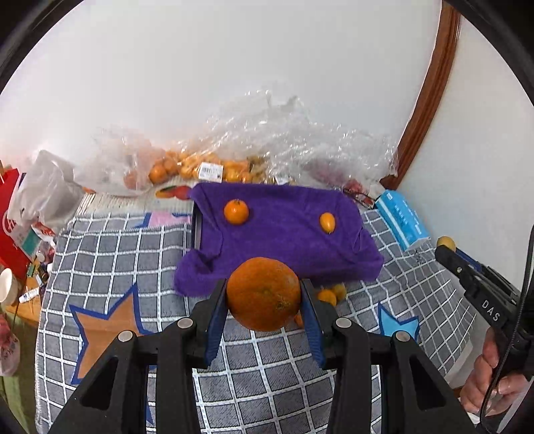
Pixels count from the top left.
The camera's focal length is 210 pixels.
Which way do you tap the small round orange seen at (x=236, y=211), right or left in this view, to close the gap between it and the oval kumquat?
Right.

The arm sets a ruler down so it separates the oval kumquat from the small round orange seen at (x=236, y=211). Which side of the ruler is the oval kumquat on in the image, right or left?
Right.

